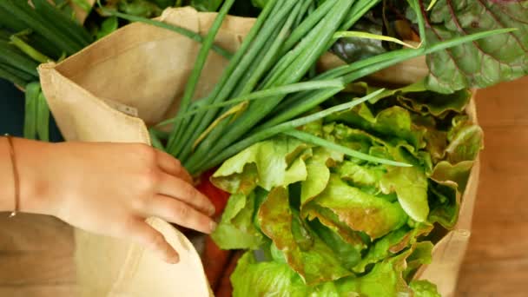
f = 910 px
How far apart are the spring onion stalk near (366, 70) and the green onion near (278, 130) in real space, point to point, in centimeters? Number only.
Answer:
9.0
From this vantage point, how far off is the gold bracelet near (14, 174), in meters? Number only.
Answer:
0.673
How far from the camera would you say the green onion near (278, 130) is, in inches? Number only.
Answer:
30.4
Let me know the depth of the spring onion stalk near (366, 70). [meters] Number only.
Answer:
0.760
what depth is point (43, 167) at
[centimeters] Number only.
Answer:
68.4
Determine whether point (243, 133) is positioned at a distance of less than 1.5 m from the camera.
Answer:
yes
